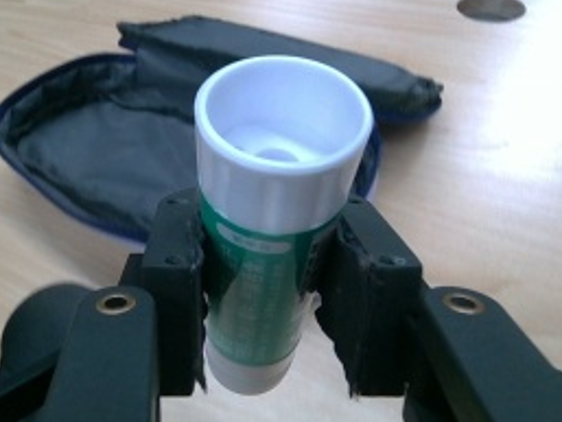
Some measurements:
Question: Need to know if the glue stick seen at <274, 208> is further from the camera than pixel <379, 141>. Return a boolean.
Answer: false

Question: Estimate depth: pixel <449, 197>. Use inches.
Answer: roughly 10 in

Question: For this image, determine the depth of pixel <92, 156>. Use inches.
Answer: roughly 11 in

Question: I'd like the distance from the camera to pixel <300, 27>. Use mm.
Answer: roughly 393 mm

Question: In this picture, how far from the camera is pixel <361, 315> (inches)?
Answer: roughly 3 in

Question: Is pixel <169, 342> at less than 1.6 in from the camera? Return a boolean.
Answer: false

